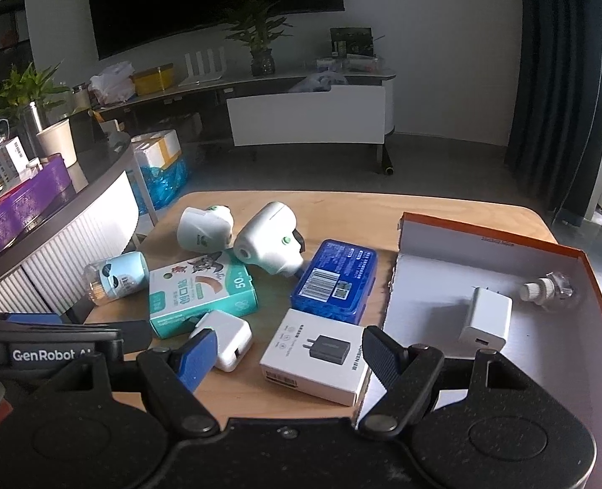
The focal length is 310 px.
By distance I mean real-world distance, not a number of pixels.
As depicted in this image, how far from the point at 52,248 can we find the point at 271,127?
88.8cm

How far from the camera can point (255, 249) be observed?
0.883 ft

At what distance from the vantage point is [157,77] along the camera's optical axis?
1247 mm

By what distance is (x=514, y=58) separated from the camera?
1.029 m

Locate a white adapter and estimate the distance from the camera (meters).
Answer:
(487, 316), 0.220 meters

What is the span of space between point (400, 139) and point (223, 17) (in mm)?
1057

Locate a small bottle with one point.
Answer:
[547,288]

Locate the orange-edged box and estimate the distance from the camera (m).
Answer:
(425,294), 0.277 m

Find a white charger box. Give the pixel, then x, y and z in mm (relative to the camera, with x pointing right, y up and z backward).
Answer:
[314, 354], at (10, -77, -213)

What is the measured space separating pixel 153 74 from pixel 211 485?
5.365ft

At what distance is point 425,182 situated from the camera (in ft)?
3.959

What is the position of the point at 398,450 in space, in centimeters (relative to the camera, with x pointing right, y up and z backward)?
(1.9, -3.8, -4.7)

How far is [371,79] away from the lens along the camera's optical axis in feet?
3.403

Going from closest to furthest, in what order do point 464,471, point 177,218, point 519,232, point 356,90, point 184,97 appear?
1. point 464,471
2. point 519,232
3. point 177,218
4. point 356,90
5. point 184,97

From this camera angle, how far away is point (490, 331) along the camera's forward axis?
0.209 meters

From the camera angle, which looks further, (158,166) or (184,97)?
(184,97)

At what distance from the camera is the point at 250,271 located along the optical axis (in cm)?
32.2

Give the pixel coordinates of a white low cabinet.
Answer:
(308,116)

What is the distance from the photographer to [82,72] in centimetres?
134.7

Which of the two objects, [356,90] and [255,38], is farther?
[255,38]

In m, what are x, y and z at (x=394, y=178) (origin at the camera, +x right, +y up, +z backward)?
(0.388, 0.277, -1.246)

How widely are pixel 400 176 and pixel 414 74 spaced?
1.740ft
